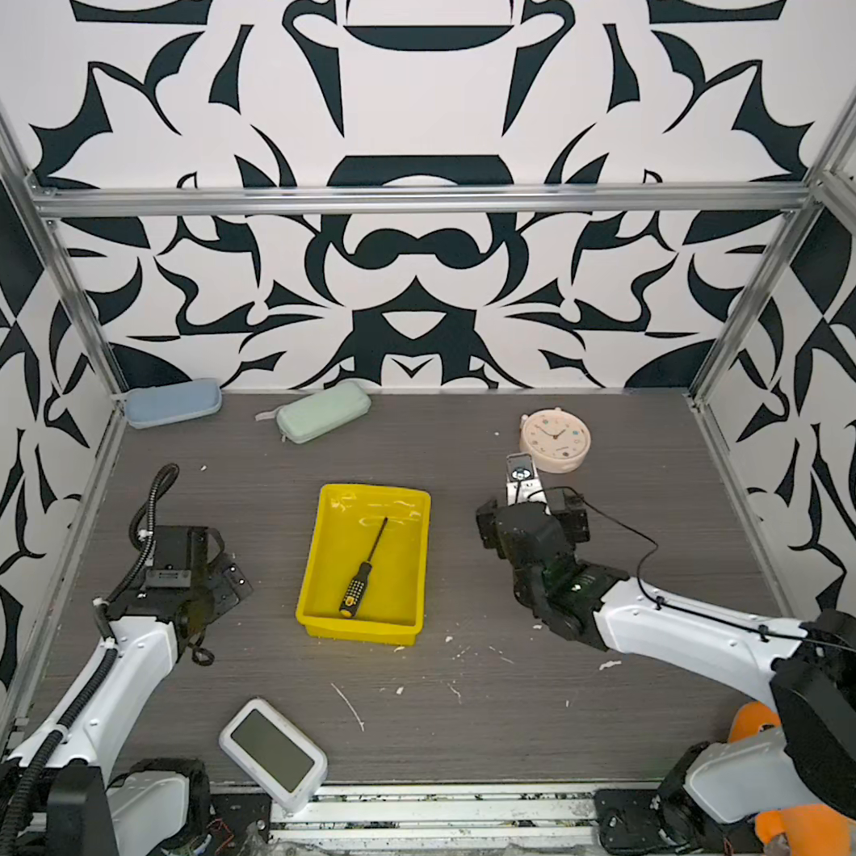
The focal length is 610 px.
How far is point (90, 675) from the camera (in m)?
0.514
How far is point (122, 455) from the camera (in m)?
1.210
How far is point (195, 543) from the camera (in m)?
0.707
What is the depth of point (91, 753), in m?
0.443
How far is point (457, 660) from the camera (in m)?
0.891
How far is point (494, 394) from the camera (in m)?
1.273
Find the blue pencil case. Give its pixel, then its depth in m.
(150, 407), 1.188 m
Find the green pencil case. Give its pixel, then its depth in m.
(306, 419), 1.167 m
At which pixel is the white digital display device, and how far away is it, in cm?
(263, 749), 77.2 cm
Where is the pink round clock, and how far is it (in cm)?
(553, 440), 112.4 cm
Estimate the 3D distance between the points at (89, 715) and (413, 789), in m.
0.468
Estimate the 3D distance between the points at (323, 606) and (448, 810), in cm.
32.3
